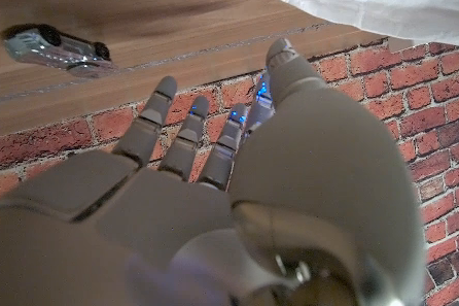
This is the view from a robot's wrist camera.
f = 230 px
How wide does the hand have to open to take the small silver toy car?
24 mm

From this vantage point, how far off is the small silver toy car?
137 mm

